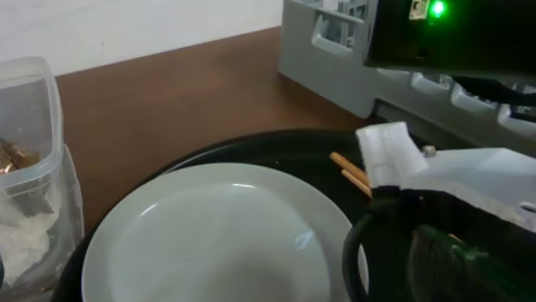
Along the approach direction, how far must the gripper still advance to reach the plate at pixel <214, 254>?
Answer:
About 15.5 cm, forward only.
